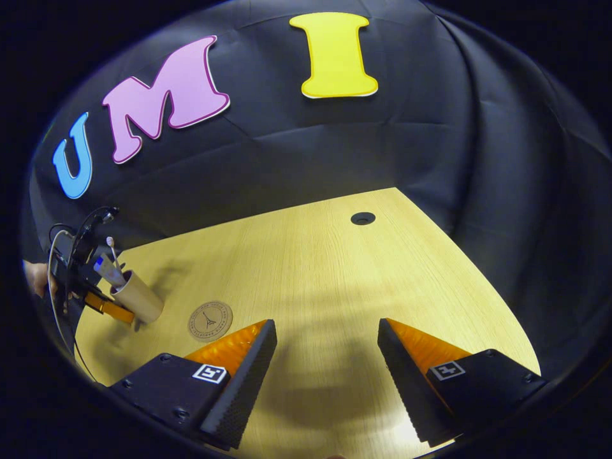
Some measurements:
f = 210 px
### Which is the closer of the two, the surface at (347, 380) or the surface at (467, 276)?
The surface at (347, 380).

### Quick one: depth of the surface at (380, 187)? Roughly is fine.
Around 0.52 m.

### Please report the distance between the lens and the surface at (358, 185). Roughly is fine.
Around 0.51 m.

### Which is nearest the camera out of the surface at (204, 106) and the surface at (183, 321)?
The surface at (183, 321).

### Can you estimate how far the surface at (358, 185) is from the surface at (183, 321)? Roughly is fine.
Around 0.53 m.

### Depth to the surface at (227, 97), please. Roughly is fine.
Around 0.32 m.

